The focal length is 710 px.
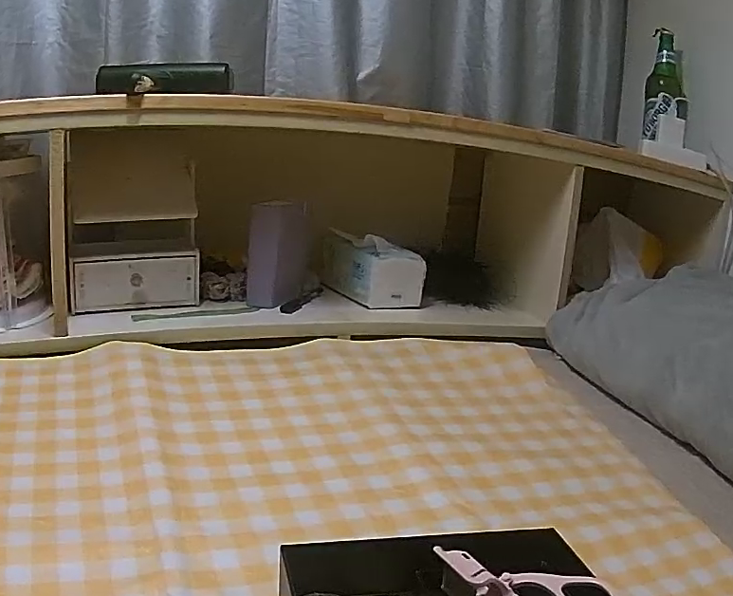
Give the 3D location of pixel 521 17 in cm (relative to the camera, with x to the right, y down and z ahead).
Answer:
(29.2, -53.6, 123.6)

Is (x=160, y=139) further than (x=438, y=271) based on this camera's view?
No

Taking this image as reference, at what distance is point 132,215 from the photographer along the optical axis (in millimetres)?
866

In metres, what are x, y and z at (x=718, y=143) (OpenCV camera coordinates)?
(0.628, -0.315, 1.154)

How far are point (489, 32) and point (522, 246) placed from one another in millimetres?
417

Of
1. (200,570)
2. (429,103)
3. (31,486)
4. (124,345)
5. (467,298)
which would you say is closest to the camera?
(200,570)

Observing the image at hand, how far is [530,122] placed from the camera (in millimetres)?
1279

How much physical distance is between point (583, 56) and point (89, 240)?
99.3 centimetres

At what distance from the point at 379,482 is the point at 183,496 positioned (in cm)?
17.5

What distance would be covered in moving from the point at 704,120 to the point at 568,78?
0.277 m

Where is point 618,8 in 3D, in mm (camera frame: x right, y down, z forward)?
(520, -626, 1320)

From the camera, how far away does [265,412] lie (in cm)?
71.0

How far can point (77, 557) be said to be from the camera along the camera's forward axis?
18.08 inches

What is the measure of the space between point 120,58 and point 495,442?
31.04 inches

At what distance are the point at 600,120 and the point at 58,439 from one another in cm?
118.0

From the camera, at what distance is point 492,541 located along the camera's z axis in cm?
45.4

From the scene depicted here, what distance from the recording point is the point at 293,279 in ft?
3.218

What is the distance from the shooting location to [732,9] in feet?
3.561

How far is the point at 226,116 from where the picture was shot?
78.8cm

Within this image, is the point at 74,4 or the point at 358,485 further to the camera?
the point at 74,4

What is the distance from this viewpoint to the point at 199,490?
22.28 inches

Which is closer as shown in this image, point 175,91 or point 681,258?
point 175,91

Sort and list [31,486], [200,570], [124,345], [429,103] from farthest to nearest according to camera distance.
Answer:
[429,103]
[124,345]
[31,486]
[200,570]
